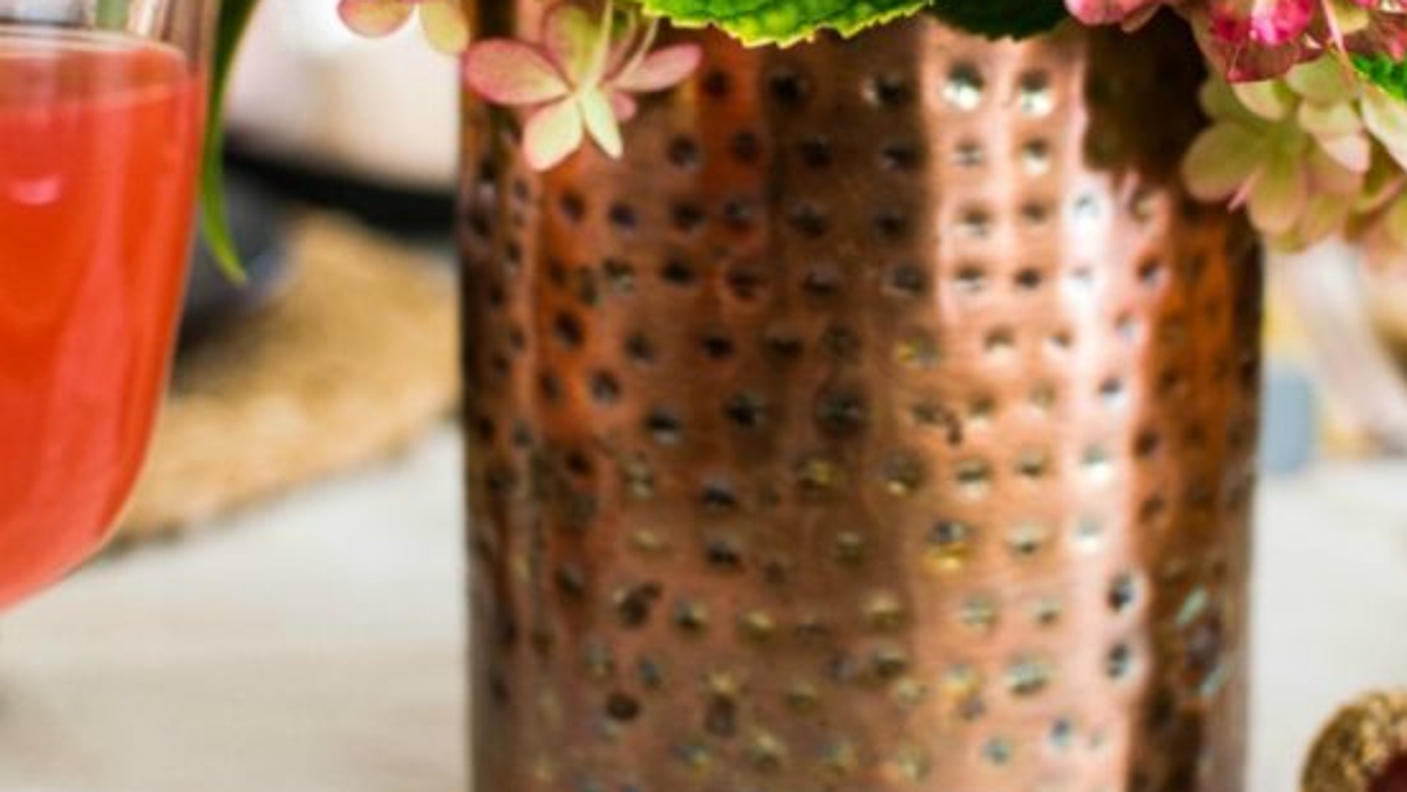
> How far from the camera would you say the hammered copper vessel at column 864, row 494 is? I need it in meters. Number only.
0.640
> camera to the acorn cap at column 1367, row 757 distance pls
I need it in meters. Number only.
0.667
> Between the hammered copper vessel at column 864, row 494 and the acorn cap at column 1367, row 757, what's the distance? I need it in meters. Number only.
0.093
